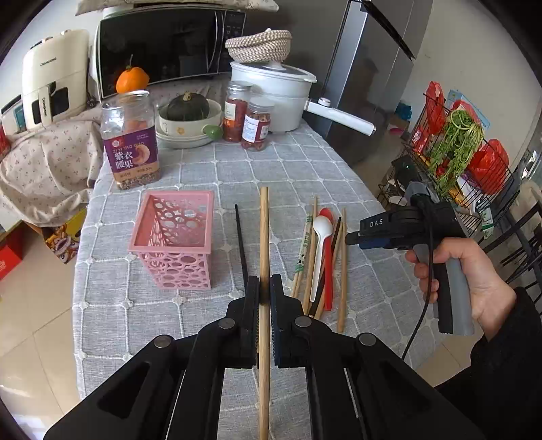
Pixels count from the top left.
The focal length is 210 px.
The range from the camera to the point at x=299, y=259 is 11.7 inches.
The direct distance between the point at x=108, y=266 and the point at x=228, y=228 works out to 7.7 inches.
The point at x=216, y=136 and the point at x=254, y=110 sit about 3.9 inches from each other.
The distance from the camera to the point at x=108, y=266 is 9.2 inches.
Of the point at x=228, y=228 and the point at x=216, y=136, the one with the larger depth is the point at x=216, y=136.
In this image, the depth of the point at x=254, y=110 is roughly 15.3 inches.
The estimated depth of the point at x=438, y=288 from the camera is 6.2 inches.
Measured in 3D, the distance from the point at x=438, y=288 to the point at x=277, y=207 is 11.1 inches.
